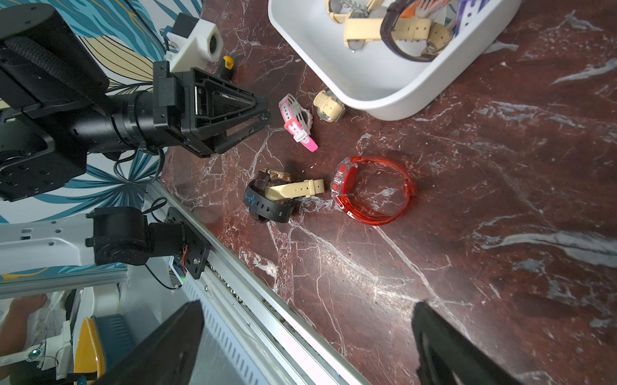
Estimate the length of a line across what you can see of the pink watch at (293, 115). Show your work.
Physical size ~ 7.0 cm
Endpoints: (281, 100), (316, 144)
Apparent size = sqrt((316 - 281)**2 + (144 - 100)**2) = 56 px
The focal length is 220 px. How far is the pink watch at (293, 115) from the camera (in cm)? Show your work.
Depth = focal length * physical size / apparent size = 220 * 7.0 / 56 = 27.5 cm
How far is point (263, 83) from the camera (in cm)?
36.8
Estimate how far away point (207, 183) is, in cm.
44.5
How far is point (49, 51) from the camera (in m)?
0.168
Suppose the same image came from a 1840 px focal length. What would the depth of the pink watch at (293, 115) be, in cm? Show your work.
Depth = focal length * physical size / apparent size = 1840 * 7.0 / 56 = 230.0 cm
